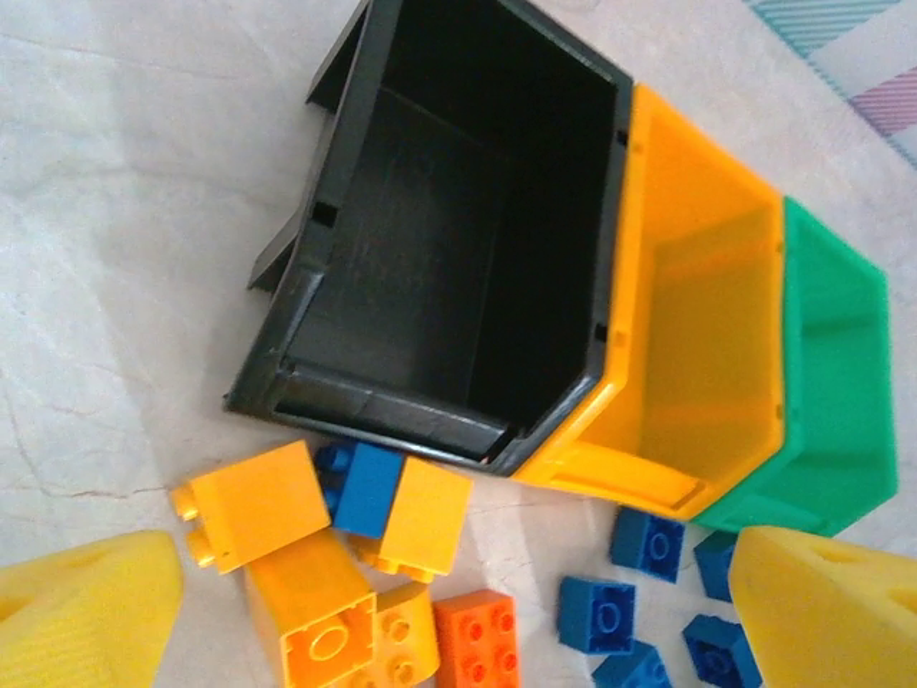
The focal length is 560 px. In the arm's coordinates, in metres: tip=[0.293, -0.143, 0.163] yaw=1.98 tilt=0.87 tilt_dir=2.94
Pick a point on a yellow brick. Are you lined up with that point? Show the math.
Yellow brick: at (255, 505)
Where the gripper would land if lowered straight down: (262, 517)
Offset right in the image ≈ -0.002 m
Offset up in the image ≈ 0.004 m
Image right, in the arm's axes = (cos(yaw), sin(yaw)) = (cos(1.98), sin(1.98)) = (-0.398, 0.917)
Image up, in the arm's axes = (-sin(yaw), cos(yaw)) = (-0.917, -0.398)
Move = offset right * image right + offset up * image up = -0.002 * (-0.398, 0.917) + 0.004 * (-0.917, -0.398) = (-0.003, -0.003) m
Target = tip + move = (0.293, -0.143) + (-0.003, -0.003) = (0.290, -0.146) m
Distance to move = sqrt((-0.003)^2 + (-0.003)^2) = 0.004 m
Lined up (within 0.02 m)? 0.004 < 0.02, so yes
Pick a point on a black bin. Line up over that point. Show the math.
Black bin: at (434, 328)
Where the gripper would land if lowered straight down: (262, 517)
Offset right in the image ≈ 0.082 m
Offset up in the image ≈ 0.080 m
Image right, in the arm's axes = (cos(yaw), sin(yaw)) = (cos(1.98), sin(1.98)) = (-0.398, 0.917)
Image up, in the arm's axes = (-sin(yaw), cos(yaw)) = (-0.917, -0.398)
Move = offset right * image right + offset up * image up = 0.082 * (-0.398, 0.917) + 0.080 * (-0.917, -0.398) = (-0.106, 0.043) m
Target = tip + move = (0.293, -0.143) + (-0.106, 0.043) = (0.187, -0.100) m
Distance to move = sqrt((-0.106)^2 + 0.043^2) = 0.114 m
Lined up before moving (within 0.02 m)? 0.114 >= 0.02, so no
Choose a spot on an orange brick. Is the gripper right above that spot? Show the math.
Orange brick: at (476, 624)
Where the gripper would land if lowered straight down: (262, 517)
Offset right in the image ≈ 0.094 m
Offset up in the image ≈ -0.048 m
Image right, in the arm's axes = (cos(yaw), sin(yaw)) = (cos(1.98), sin(1.98)) = (-0.398, 0.917)
Image up, in the arm's axes = (-sin(yaw), cos(yaw)) = (-0.917, -0.398)
Move = offset right * image right + offset up * image up = 0.094 * (-0.398, 0.917) + (-0.048) * (-0.917, -0.398) = (0.007, 0.105) m
Target = tip + move = (0.293, -0.143) + (0.007, 0.105) = (0.300, -0.038) m
Distance to move = sqrt(0.007^2 + 0.105^2) = 0.105 m
Lined up (within 0.02 m)? 0.105 >= 0.02, so no
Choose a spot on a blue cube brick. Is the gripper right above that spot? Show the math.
Blue cube brick: at (596, 608)
Where the gripper would land if lowered straight down: (262, 517)
Offset right in the image ≈ 0.163 m
Offset up in the image ≈ -0.051 m
Image right, in the arm's axes = (cos(yaw), sin(yaw)) = (cos(1.98), sin(1.98)) = (-0.398, 0.917)
Image up, in the arm's axes = (-sin(yaw), cos(yaw)) = (-0.917, -0.398)
Move = offset right * image right + offset up * image up = 0.163 * (-0.398, 0.917) + (-0.051) * (-0.917, -0.398) = (-0.018, 0.170) m
Target = tip + move = (0.293, -0.143) + (-0.018, 0.170) = (0.275, 0.027) m
Distance to move = sqrt((-0.018)^2 + 0.170^2) = 0.171 m
Lined up (within 0.02 m)? 0.171 >= 0.02, so no
